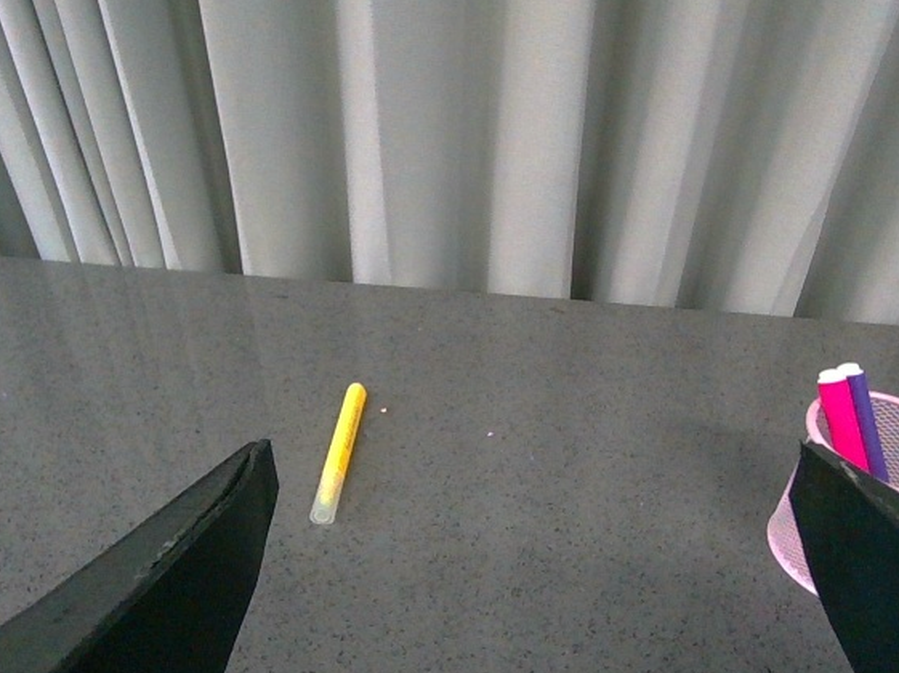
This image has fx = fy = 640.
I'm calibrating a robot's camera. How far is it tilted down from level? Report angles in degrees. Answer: Roughly 32 deg.
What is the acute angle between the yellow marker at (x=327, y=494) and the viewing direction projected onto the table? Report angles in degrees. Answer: Roughly 3 deg.
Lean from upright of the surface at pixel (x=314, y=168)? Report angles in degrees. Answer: Roughly 5 deg.
